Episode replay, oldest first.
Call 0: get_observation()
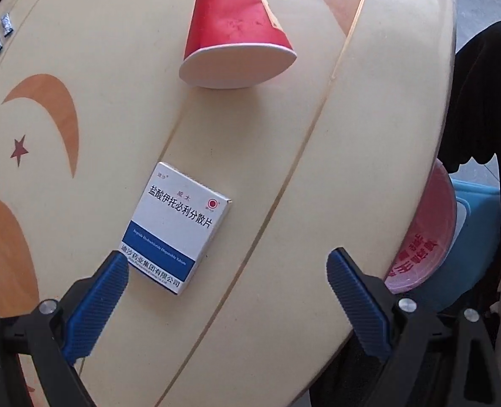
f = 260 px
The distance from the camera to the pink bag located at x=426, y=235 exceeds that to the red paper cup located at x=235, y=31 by 0.304 meters.
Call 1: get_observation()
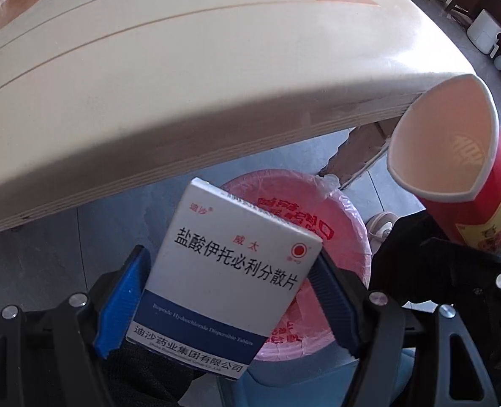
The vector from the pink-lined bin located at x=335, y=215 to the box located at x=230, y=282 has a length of 0.303 meters.
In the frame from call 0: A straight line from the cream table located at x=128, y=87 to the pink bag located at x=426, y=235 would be 0.560 meters long.
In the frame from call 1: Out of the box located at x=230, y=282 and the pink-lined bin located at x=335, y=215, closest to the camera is the box.
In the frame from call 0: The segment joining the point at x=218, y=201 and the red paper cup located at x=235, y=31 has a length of 0.116 meters.
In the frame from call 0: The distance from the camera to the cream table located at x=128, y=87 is 0.203 meters.
